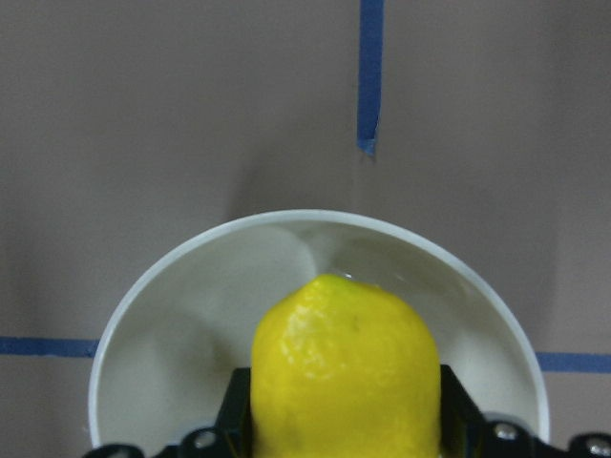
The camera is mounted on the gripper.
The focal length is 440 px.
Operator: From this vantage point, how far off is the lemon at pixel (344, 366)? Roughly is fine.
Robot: The depth is 12 cm.
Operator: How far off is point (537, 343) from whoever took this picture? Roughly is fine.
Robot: About 21 cm from the camera.
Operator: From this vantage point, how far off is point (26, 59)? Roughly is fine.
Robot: The depth is 20 cm.
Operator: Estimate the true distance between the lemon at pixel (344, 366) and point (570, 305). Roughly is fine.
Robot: I get 14 cm.
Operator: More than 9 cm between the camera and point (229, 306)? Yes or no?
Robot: Yes
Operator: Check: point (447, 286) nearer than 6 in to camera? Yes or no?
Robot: No
